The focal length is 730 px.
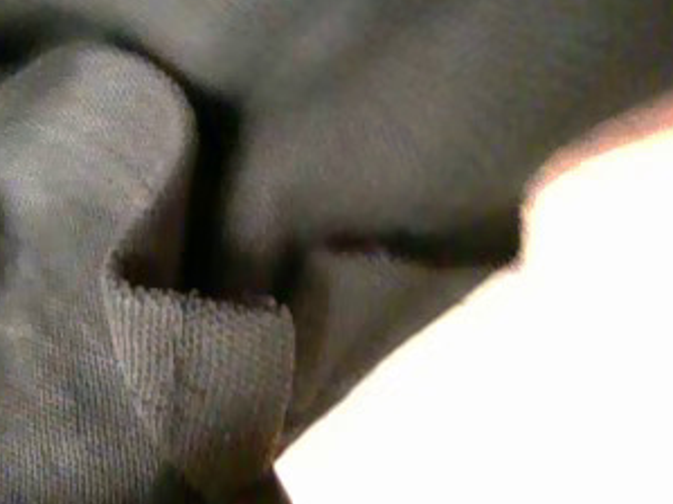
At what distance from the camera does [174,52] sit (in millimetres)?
112

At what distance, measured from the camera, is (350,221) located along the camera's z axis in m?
0.118

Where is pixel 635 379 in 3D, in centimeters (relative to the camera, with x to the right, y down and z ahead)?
(4.6, 2.0, 12.4)

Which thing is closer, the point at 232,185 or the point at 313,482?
the point at 232,185

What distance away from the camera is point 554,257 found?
11.9 centimetres

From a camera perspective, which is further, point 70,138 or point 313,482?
point 313,482

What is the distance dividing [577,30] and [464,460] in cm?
7.8

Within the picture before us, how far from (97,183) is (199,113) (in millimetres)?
20

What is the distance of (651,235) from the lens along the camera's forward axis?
0.115 m

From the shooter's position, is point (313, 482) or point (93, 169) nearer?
point (93, 169)

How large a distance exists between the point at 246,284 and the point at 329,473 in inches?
1.82

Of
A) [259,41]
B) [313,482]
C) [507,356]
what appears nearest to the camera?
[259,41]

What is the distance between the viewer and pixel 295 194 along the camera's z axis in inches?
4.58

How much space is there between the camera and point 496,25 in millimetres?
97

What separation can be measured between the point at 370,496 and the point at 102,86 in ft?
0.308

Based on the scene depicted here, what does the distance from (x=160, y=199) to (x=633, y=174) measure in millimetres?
70

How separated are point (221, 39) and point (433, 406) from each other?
0.242 feet

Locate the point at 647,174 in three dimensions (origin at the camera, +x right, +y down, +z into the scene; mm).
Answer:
(43, -11, 111)

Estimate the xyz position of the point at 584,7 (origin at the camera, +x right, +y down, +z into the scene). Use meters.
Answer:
(0.030, -0.031, 0.096)

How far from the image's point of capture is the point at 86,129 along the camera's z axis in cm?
11.2

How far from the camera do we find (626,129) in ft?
0.354

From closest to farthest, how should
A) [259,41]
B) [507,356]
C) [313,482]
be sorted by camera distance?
[259,41] < [507,356] < [313,482]

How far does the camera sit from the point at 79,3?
0.371 ft
